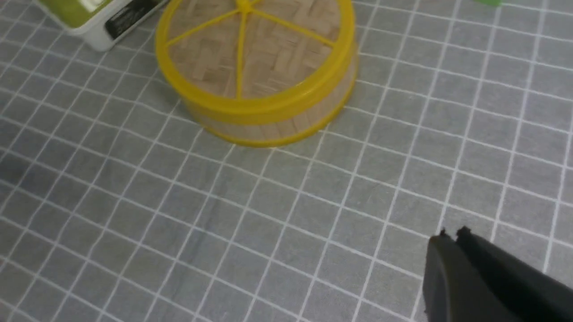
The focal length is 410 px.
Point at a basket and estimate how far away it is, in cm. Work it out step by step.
Location: (277, 125)
Edges: (163, 73), (356, 73)
Apparent size = 356 - 163 = 193 px
Actual size ≈ 21.8 cm
Depth = focal length * actual size / apparent size = 410 * 21.8 / 193 = 46.3 cm
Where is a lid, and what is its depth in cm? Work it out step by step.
Location: (250, 48)
Edges: (163, 73), (356, 73)
Apparent size = 356 - 163 = 193 px
Actual size ≈ 21.8 cm
Depth = focal length * actual size / apparent size = 410 * 21.8 / 193 = 46.3 cm
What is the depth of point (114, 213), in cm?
48.6
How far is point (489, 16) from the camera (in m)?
0.512
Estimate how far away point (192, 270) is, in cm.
43.8
